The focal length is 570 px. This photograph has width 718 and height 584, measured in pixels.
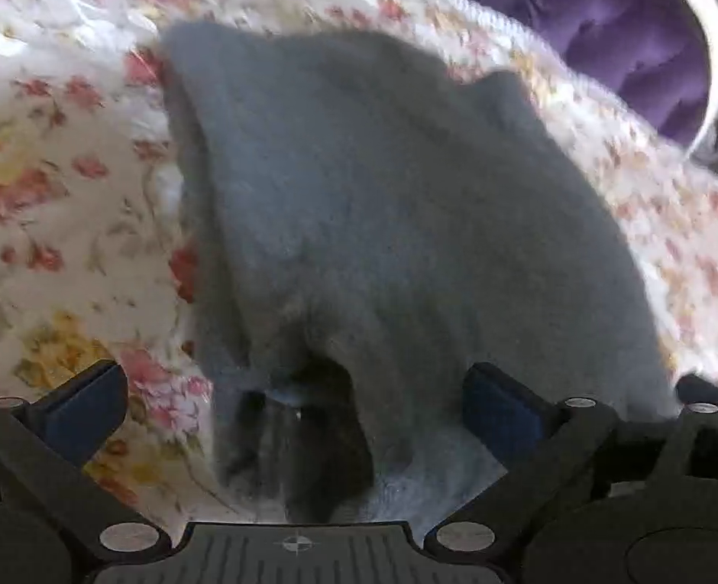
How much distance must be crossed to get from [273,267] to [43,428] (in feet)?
0.249

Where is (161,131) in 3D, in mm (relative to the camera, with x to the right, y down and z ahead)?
(-71, -58, 192)

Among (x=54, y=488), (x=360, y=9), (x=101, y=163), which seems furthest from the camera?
(x=360, y=9)

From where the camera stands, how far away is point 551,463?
81 mm

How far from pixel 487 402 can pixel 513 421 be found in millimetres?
12

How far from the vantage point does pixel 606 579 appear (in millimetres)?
55

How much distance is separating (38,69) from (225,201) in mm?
98

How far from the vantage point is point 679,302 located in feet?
1.201

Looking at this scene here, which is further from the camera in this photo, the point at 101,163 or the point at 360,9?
the point at 360,9

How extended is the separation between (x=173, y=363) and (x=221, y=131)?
0.255 ft

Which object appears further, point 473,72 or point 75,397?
point 473,72

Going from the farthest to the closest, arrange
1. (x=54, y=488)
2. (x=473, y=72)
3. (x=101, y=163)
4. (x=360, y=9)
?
(x=473, y=72), (x=360, y=9), (x=101, y=163), (x=54, y=488)

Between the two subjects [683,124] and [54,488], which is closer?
[54,488]

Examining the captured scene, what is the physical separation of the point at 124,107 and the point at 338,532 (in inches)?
6.96

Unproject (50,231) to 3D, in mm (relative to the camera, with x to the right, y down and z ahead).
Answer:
(-89, -16, 148)

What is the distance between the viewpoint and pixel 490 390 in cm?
12.5

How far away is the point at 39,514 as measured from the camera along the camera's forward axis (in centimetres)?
6.4

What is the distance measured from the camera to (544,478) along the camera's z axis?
0.077 meters

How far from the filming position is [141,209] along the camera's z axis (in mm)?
170

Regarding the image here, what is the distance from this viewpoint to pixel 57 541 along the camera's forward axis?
2.22 inches

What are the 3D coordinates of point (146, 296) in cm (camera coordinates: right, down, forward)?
(-6.2, 0.2, 15.8)

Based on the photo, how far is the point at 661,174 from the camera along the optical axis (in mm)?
507
